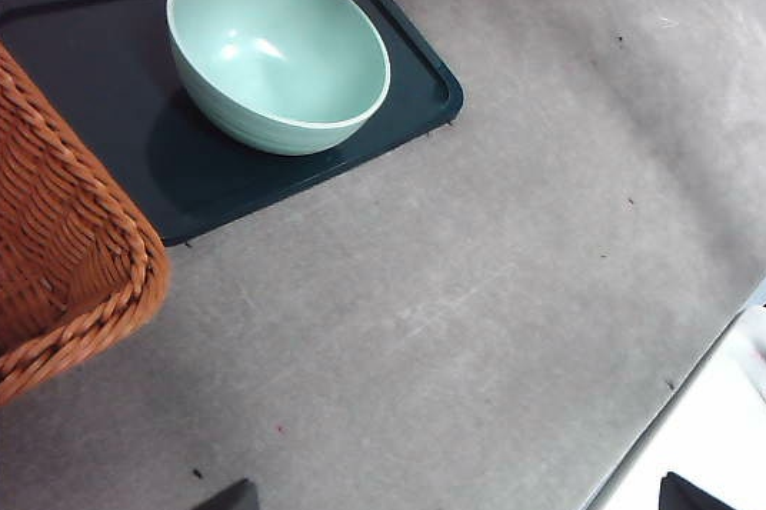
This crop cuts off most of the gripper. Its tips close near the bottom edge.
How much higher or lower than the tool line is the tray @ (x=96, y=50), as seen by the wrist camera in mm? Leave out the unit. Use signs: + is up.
94

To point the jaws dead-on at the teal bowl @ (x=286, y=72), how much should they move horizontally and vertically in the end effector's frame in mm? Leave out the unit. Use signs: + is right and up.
-112, 85

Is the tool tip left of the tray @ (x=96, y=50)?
No.

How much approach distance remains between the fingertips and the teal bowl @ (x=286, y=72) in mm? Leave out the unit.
342

